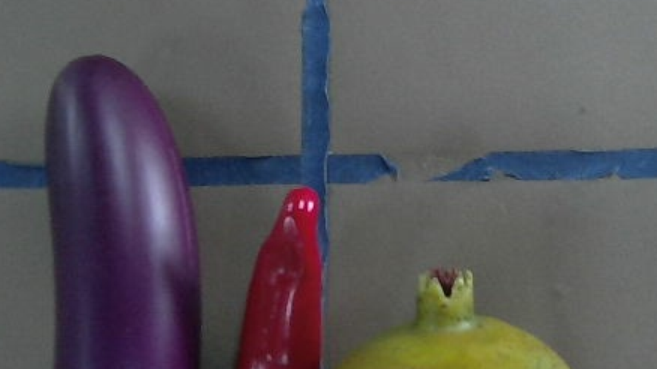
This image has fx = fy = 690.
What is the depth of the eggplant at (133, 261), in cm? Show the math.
Real span ≈ 4.3 cm
Edge pixels: (54, 263), (198, 261)
Span in the image = √((198 - 54)² + (263 - 261)²) = 144 px
Depth = focal length × real span / span in the image = 690 × 4.3 / 144 = 20.6 cm
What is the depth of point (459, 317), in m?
0.191
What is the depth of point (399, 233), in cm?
24.3
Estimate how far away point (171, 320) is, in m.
0.208
